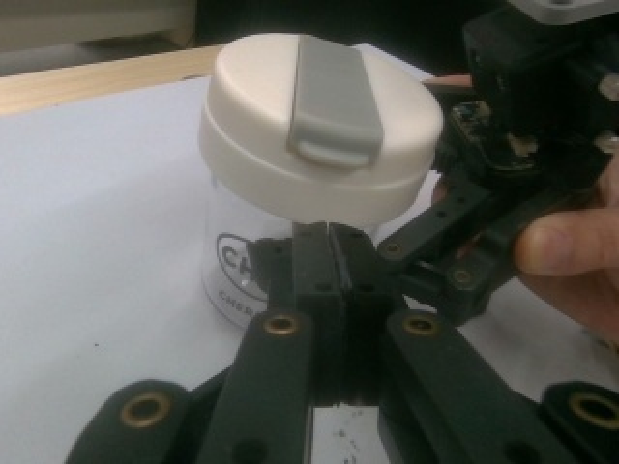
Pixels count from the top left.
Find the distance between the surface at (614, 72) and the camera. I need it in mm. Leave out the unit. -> 111
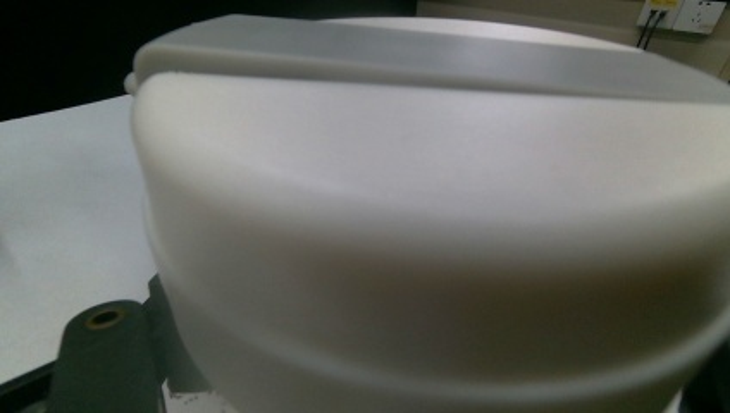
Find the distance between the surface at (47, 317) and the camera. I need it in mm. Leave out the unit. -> 173
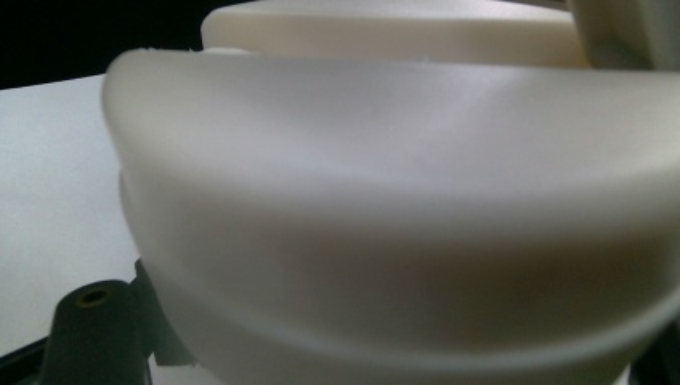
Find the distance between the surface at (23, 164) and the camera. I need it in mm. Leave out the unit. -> 229
